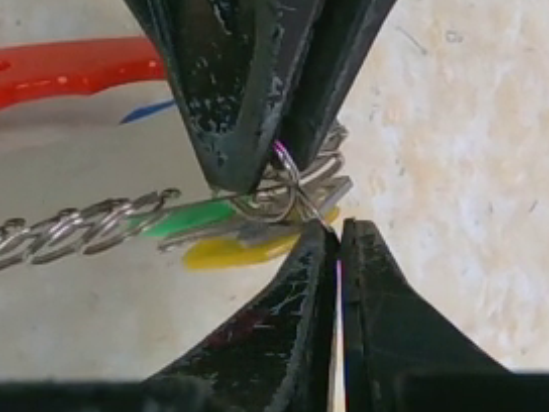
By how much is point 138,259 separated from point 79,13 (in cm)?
7.9

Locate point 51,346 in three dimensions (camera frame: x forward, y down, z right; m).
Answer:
(0.244, 0.040, -0.064)

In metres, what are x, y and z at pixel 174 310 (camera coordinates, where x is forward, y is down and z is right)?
(0.266, 0.033, -0.032)

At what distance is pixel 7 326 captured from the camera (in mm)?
238

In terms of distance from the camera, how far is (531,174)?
366 mm

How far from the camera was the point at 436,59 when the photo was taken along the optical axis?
332 millimetres

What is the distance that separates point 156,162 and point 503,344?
0.185 metres

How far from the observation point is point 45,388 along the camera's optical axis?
3.6 centimetres

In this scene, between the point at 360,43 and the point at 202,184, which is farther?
the point at 202,184

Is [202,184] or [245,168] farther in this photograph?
[202,184]

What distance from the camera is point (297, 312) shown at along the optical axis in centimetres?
9.8

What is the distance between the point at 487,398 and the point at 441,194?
30.4 centimetres

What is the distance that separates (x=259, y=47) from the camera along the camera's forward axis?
0.385ft

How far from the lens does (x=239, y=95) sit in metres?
0.129

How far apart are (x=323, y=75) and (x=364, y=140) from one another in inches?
7.08

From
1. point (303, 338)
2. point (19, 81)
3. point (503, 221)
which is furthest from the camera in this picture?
point (503, 221)

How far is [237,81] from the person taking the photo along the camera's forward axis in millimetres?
128

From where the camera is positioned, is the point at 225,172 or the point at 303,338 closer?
the point at 303,338

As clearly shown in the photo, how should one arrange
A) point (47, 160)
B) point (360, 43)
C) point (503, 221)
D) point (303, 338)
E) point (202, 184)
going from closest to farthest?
point (303, 338)
point (360, 43)
point (47, 160)
point (202, 184)
point (503, 221)

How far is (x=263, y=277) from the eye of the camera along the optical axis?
285 millimetres

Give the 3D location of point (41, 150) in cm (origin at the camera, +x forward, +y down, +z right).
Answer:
(24.1, -1.7, -6.8)

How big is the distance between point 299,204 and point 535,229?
0.238m

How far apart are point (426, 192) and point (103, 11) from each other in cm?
15.1
